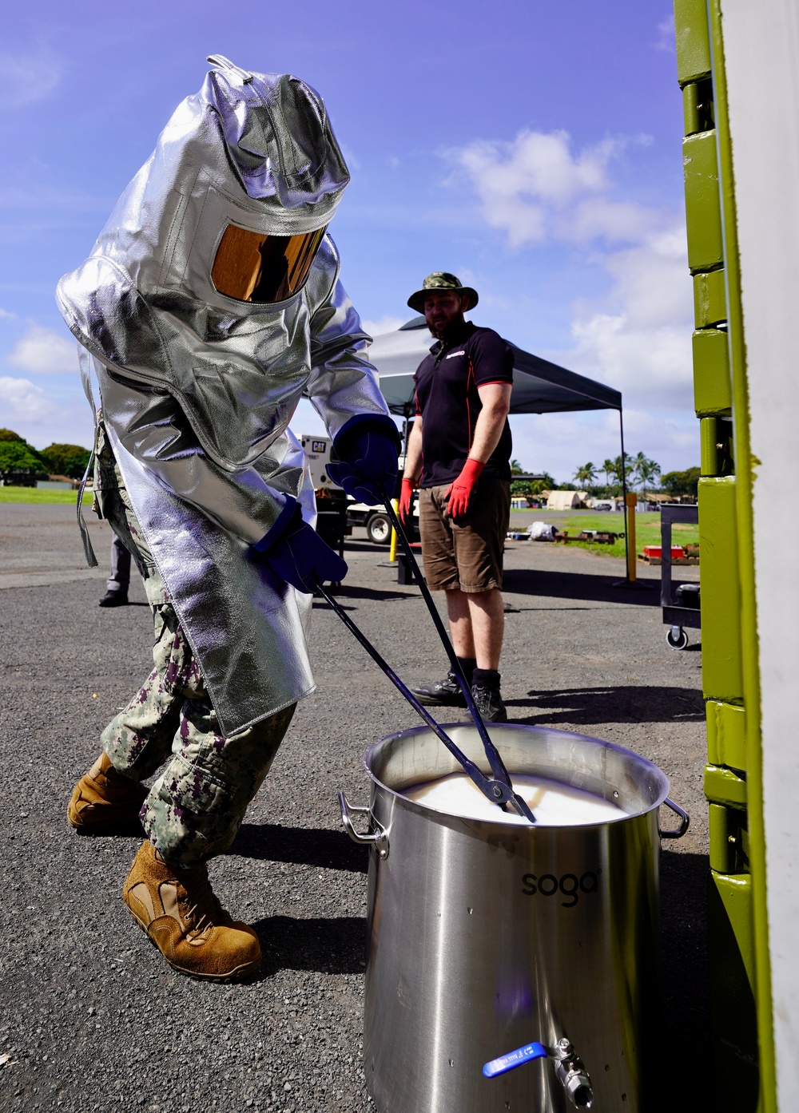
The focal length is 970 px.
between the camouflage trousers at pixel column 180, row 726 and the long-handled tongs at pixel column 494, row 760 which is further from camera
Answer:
The camouflage trousers
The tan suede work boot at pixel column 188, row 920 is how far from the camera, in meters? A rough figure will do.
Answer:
~1.8 meters
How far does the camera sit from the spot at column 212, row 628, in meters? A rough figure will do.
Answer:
~1.8 meters
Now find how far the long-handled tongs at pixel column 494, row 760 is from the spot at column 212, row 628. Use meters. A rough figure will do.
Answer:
~0.6 meters
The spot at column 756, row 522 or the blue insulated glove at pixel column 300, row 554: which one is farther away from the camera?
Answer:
The blue insulated glove at pixel column 300, row 554
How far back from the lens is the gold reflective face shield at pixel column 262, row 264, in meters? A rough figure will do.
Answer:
~1.7 meters
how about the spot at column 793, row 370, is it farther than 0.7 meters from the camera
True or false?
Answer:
True
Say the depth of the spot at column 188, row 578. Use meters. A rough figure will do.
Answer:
~1.8 meters
